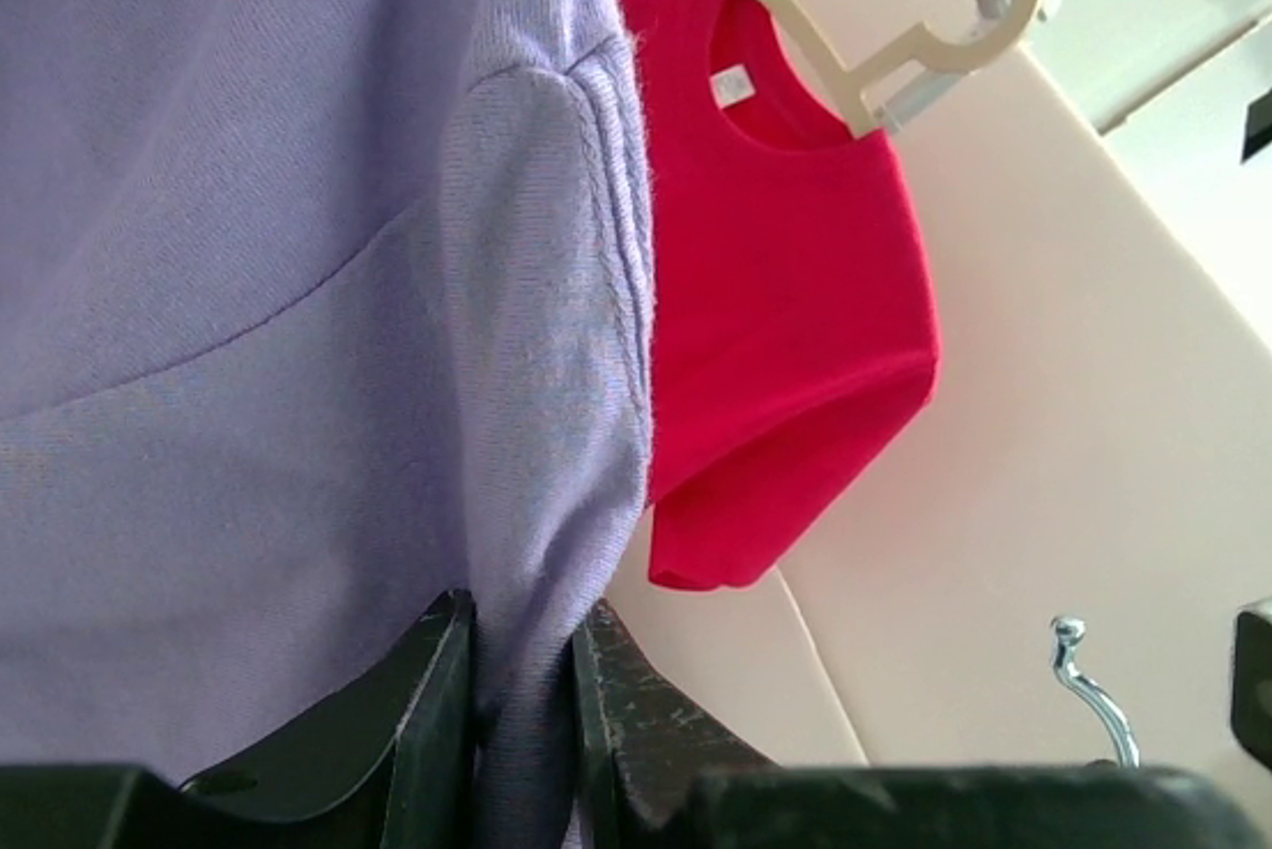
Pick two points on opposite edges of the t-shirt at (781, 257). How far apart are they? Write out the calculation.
Physical size ≈ 35.5 cm
Edges: (766, 12), (799, 533)
Apparent size = √((799 - 766)² + (533 - 12)²) = 522 px
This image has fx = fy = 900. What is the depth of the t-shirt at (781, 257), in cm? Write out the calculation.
Depth = focal length · physical size / apparent size = 900 · 35.5 / 522 = 61.2 cm
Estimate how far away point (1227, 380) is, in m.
0.615
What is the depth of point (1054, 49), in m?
1.241
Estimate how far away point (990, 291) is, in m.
0.703
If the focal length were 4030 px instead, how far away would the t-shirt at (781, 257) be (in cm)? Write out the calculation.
Depth = focal length · physical size / apparent size = 4030 · 35.5 / 522 = 274.1 cm
